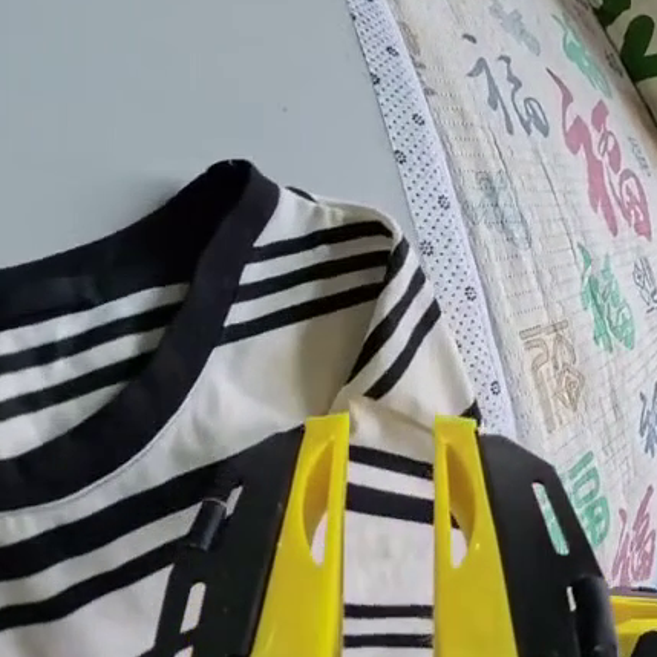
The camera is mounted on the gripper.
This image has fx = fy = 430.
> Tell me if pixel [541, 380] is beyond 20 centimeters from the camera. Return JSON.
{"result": true}
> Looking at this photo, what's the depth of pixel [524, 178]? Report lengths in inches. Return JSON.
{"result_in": 13}
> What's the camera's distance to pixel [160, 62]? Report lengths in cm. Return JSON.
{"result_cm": 20}
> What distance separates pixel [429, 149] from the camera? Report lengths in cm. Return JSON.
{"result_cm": 27}
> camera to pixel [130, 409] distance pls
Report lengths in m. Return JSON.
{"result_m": 0.15}
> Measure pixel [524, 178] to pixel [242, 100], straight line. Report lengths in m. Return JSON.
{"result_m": 0.23}
